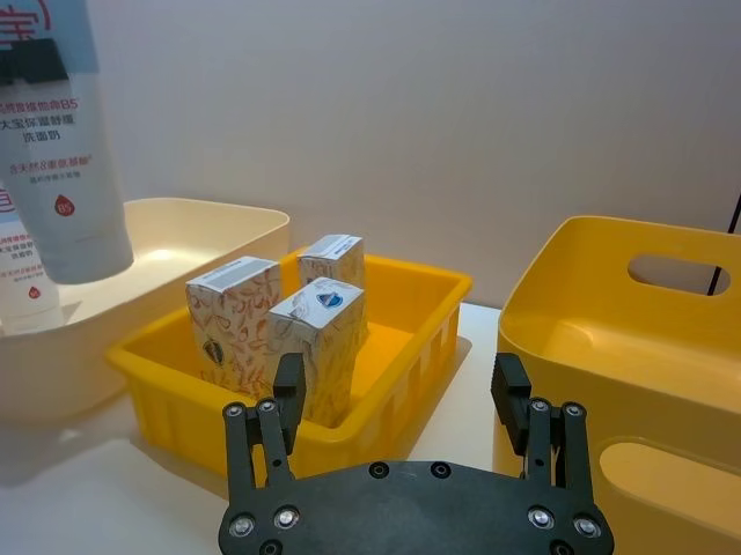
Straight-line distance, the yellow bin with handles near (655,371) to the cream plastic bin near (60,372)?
47.7 cm
